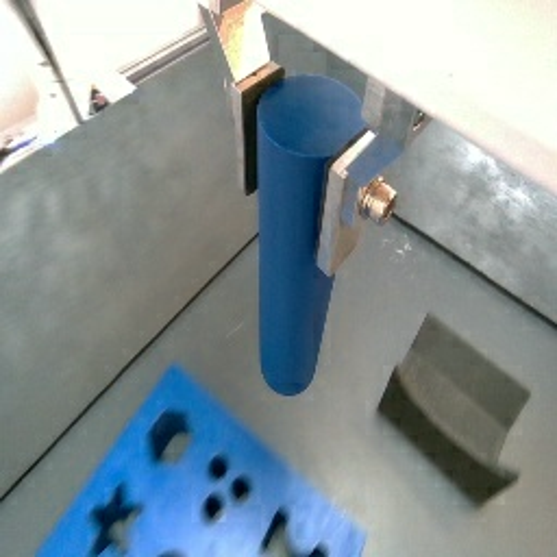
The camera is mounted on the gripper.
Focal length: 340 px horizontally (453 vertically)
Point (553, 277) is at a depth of 44 centimeters.
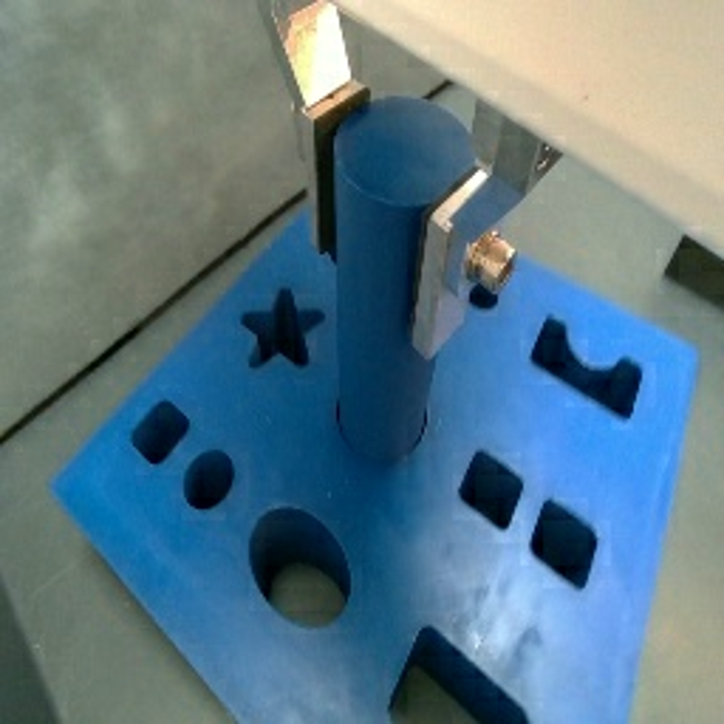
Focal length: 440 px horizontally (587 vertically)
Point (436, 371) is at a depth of 22 centimeters.
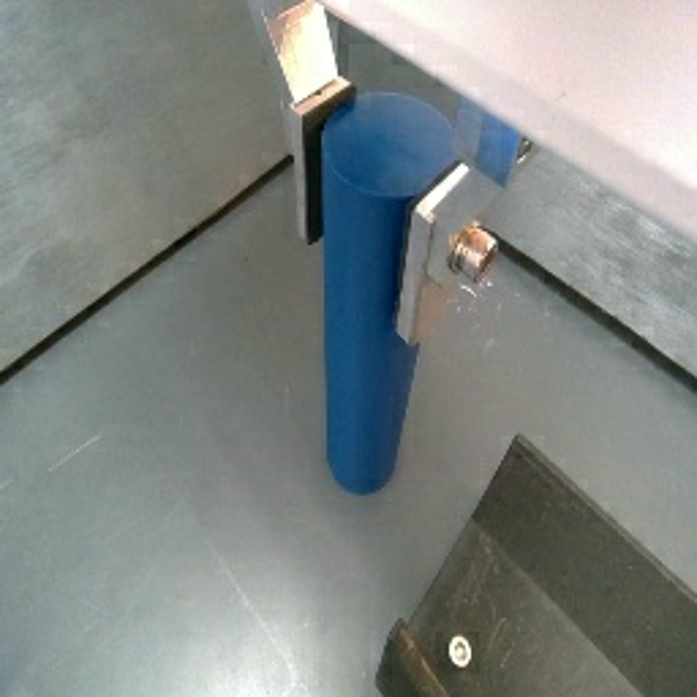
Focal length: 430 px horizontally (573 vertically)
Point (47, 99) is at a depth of 27 centimeters.
